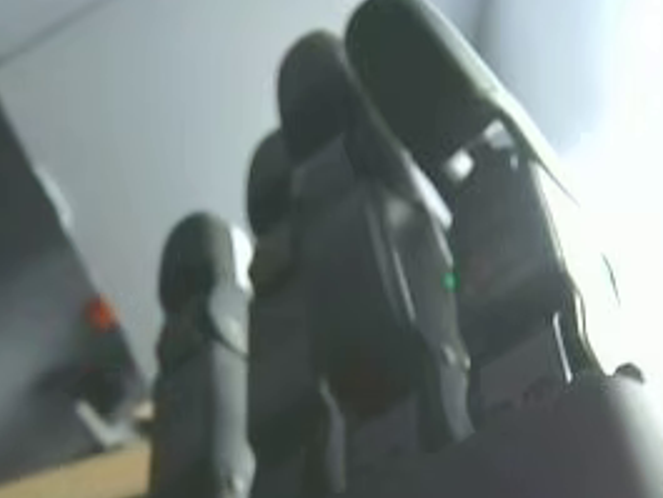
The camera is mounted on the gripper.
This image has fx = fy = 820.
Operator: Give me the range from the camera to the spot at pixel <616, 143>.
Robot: The spot at pixel <616, 143> sits about 50.2 cm away.
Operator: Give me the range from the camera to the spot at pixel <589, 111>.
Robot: The spot at pixel <589, 111> sits about 50.6 cm away.
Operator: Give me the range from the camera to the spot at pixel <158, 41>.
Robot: The spot at pixel <158, 41> sits about 33.1 cm away.
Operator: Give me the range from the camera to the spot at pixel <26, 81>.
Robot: The spot at pixel <26, 81> sits about 33.1 cm away.
